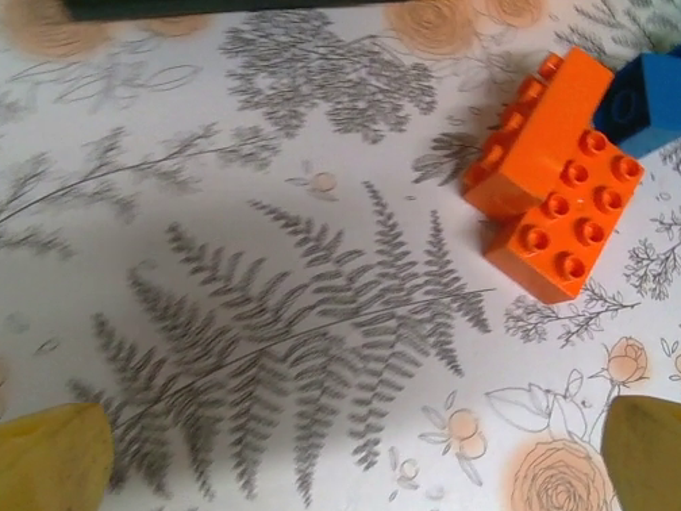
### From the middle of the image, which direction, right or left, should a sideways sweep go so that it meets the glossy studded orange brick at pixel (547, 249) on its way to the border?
right

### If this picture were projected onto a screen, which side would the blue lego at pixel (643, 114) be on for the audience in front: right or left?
right

